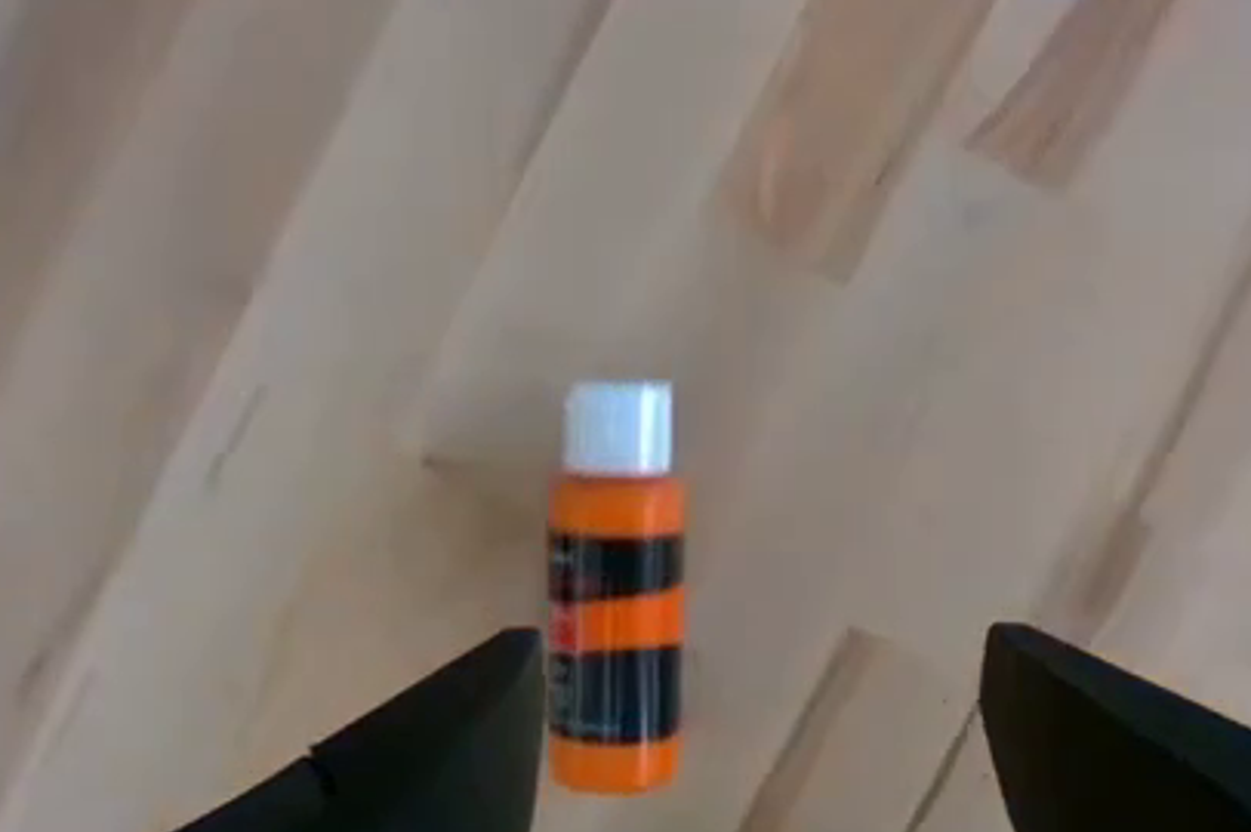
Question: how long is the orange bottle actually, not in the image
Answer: 9.8 cm

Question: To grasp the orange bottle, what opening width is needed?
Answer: 3.2 cm

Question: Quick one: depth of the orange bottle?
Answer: 23.6 cm

